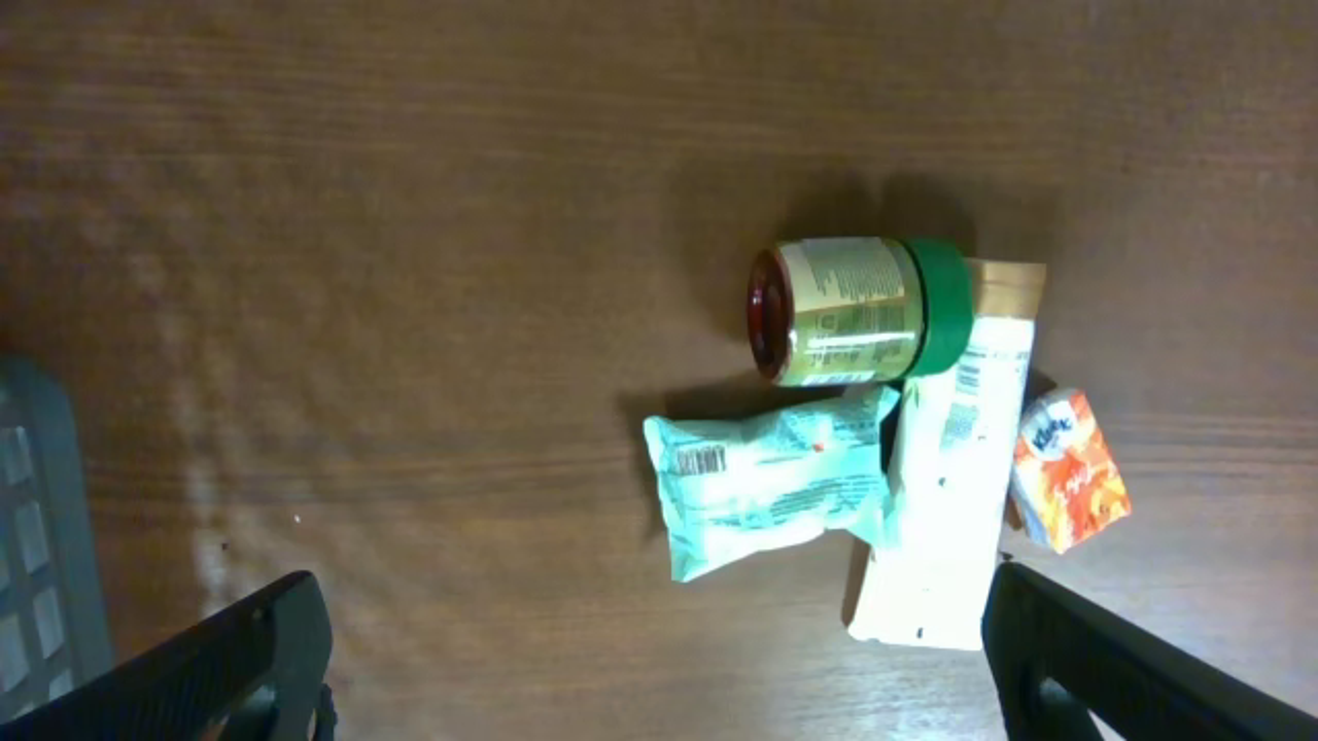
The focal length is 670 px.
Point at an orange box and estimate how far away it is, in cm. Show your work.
Position in the image: (1067, 486)
Opposite edges: (1030, 405), (1087, 535)
Apparent size = √((1087 − 1030)² + (535 − 405)²) = 142 px
True size ≈ 7.6 cm
Depth = focal length × true size ÷ apparent size = 670 × 7.6 ÷ 142 = 35.9 cm
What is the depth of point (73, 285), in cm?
30.3
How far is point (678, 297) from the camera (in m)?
0.339
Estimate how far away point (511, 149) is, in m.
0.320
